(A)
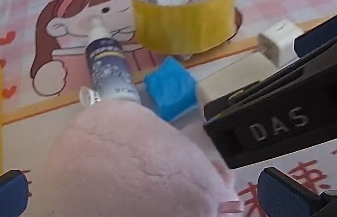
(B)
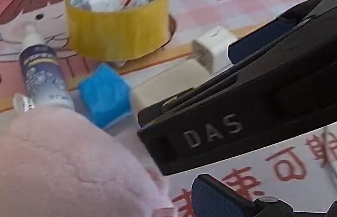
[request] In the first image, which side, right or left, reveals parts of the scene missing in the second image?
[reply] left
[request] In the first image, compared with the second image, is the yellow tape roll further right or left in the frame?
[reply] right
